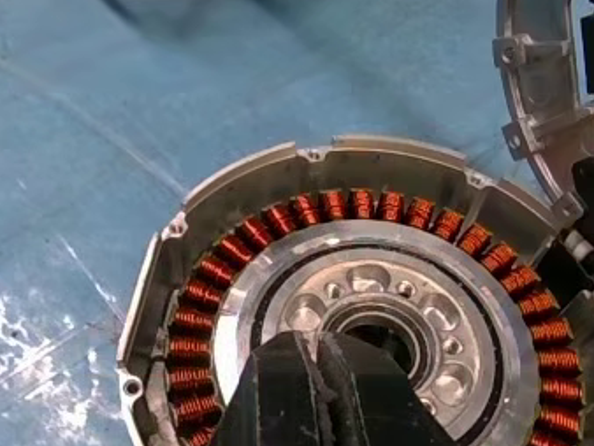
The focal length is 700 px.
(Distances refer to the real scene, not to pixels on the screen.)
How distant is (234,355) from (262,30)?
0.128 meters

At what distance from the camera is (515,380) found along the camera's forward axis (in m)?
0.131

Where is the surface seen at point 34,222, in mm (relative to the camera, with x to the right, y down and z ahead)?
(-67, 0, 172)

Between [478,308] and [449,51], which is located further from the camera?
[449,51]

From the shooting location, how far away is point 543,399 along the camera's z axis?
0.431ft

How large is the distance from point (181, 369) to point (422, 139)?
0.107m

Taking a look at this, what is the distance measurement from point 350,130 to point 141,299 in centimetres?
9.4

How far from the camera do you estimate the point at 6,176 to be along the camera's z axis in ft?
0.588

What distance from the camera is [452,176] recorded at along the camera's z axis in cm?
15.5

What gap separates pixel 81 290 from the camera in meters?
0.161

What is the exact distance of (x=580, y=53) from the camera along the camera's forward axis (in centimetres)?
13.6

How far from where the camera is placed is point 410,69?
0.710ft

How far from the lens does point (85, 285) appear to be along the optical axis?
0.162 metres

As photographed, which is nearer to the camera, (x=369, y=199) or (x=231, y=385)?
(x=231, y=385)

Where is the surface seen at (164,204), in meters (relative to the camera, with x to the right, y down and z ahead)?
(-0.035, -0.005, 0.179)

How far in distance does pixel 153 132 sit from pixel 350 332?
90 mm

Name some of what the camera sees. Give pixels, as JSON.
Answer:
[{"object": "motor housing", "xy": [378, 350]}]

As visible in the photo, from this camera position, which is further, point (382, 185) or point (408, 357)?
point (382, 185)
